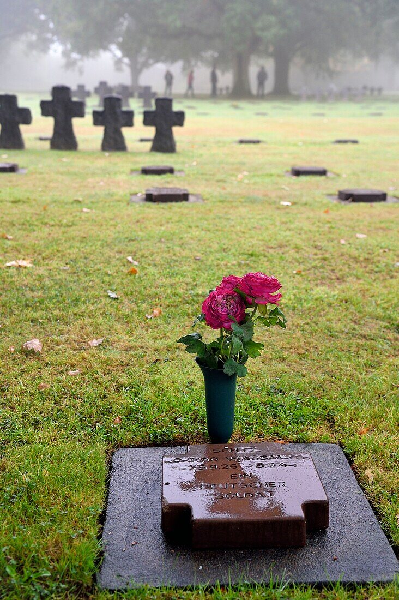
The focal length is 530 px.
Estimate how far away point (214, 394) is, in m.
2.264
